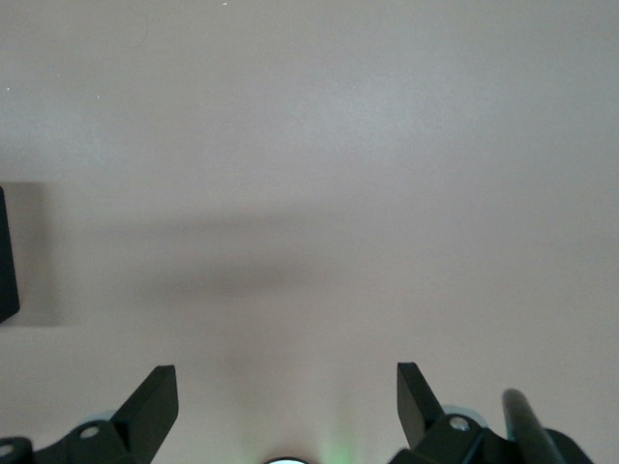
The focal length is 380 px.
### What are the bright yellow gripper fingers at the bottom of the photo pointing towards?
The gripper fingers are black, not yellow; they point towards a plain pale surface.

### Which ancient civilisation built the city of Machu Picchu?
The Inca

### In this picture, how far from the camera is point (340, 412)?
About 67.9cm.

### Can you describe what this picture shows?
Black gripper parts reach in from the bottom edge over a plain, pale grey surface with soft shadows, and part of a dark object shows at the left edge.

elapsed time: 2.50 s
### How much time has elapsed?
2.50 s

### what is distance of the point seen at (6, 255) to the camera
About 60.5cm.

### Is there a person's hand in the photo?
No, there is no hand in view.

